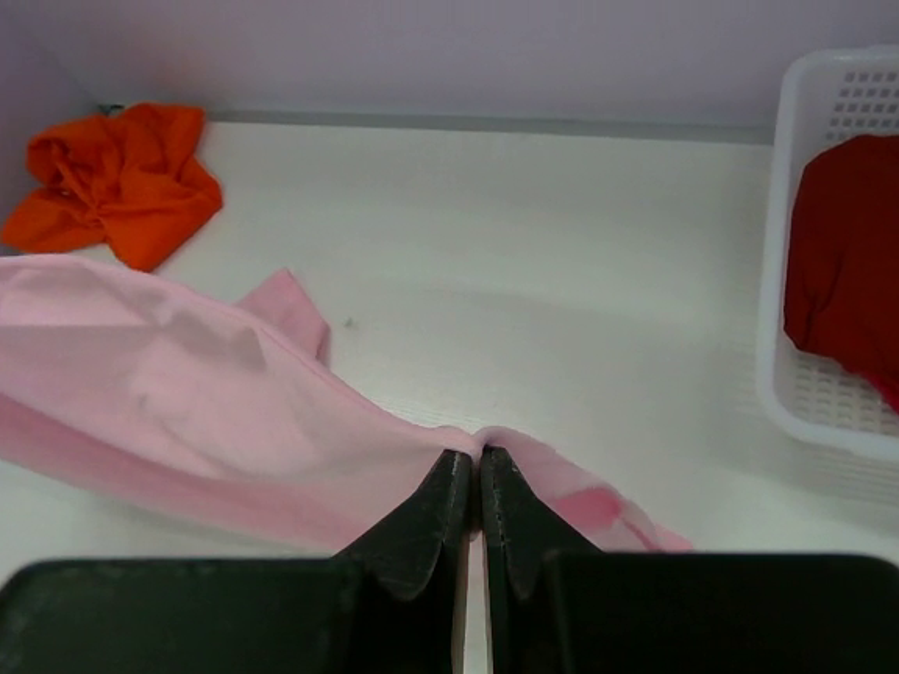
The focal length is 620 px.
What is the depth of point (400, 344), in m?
0.601
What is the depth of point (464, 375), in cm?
57.4
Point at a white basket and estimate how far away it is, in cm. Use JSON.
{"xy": [877, 89], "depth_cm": 51.2}
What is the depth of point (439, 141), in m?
0.696
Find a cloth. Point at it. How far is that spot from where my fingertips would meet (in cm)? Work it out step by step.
Where the fingertips would meet: pixel (475, 458), depth: about 14.9 cm
Cloth: pixel (125, 183), depth: about 71.0 cm
Ahead = object depth - fingertip depth = 71.0 - 14.9 = 56.1 cm
Right of the fingertips: about -40.8 cm
Down from the fingertips: about -24.1 cm
Total distance = sqrt(ahead^2 + right^2 + down^2) = sqrt(56.1^2 + (-40.8)^2 + (-24.1)^2) = 73.4 cm
